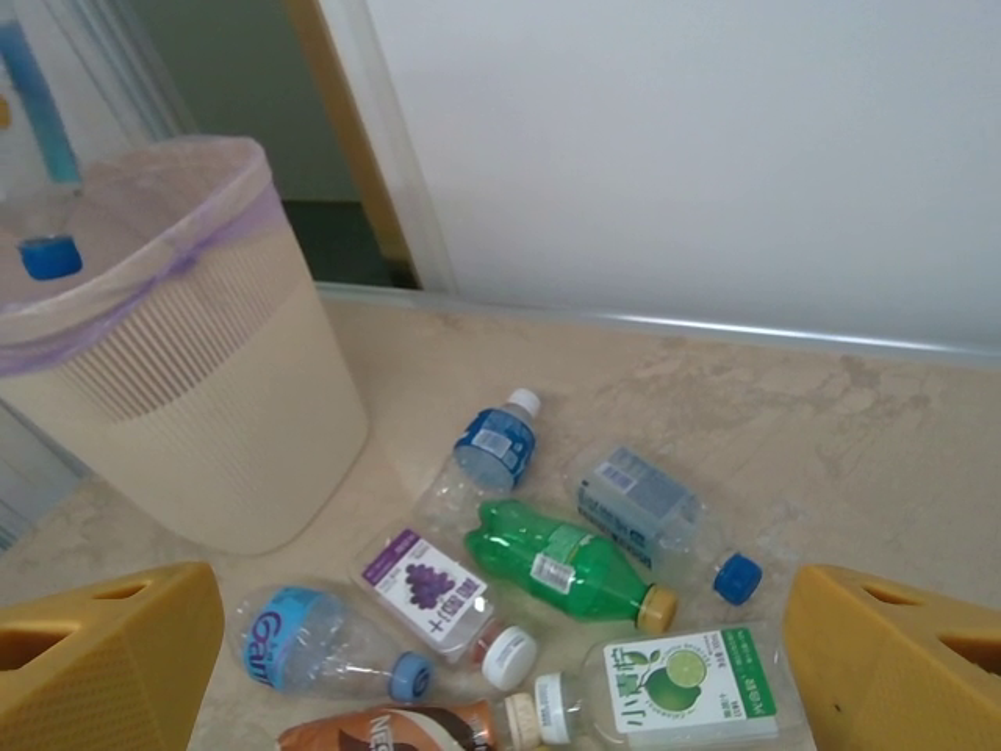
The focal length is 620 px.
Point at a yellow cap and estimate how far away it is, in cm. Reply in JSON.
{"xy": [659, 606], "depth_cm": 40.7}
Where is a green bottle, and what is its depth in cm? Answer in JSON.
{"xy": [574, 570], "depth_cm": 42.3}
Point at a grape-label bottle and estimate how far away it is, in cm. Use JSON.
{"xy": [415, 578], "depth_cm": 46.8}
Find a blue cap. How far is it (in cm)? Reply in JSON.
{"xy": [739, 578], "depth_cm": 41.4}
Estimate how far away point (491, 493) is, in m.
0.514
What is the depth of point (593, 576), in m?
0.420
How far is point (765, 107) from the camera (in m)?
0.563
